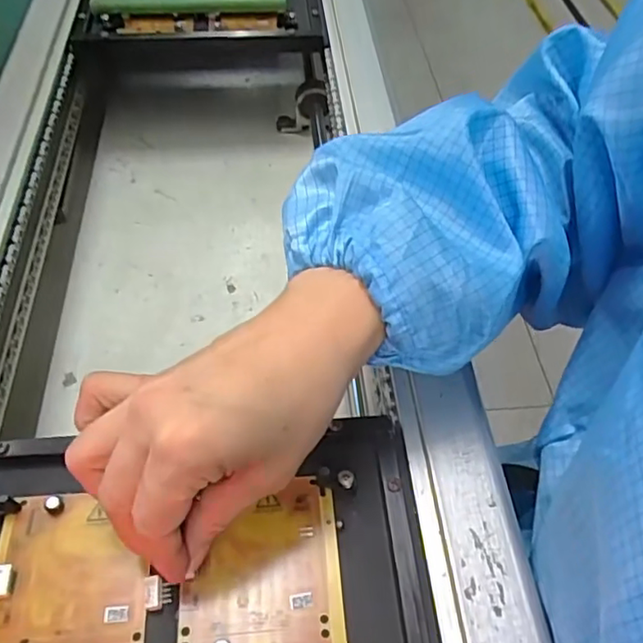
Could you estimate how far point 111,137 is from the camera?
635 mm

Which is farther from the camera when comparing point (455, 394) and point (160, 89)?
point (160, 89)

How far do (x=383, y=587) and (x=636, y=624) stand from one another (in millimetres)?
125

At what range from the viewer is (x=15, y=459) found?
30.6cm

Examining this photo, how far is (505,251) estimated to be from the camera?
277mm

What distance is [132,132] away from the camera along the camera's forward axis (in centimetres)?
64.6

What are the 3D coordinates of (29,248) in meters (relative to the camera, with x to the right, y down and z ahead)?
(-0.207, -0.051, 0.432)

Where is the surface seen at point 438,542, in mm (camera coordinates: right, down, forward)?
(56, 106, 286)

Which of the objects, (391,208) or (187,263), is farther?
(187,263)

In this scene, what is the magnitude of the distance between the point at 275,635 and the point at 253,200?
1.396ft

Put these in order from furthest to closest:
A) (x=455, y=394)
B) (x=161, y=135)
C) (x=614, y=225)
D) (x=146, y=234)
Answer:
1. (x=161, y=135)
2. (x=146, y=234)
3. (x=455, y=394)
4. (x=614, y=225)

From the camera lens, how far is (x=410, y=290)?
0.252 m

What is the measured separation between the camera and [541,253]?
284mm

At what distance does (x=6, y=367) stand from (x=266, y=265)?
235mm

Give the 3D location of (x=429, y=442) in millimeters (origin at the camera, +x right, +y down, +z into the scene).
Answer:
(57, 64, 319)

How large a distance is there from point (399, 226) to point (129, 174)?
437 millimetres

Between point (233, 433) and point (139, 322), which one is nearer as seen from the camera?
point (233, 433)

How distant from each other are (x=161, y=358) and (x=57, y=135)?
20.4 centimetres

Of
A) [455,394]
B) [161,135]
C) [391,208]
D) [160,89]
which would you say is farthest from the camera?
[160,89]

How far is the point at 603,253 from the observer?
0.992 feet

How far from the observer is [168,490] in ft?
0.732

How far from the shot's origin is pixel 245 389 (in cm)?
23.1

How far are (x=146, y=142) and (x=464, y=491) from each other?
0.507 metres
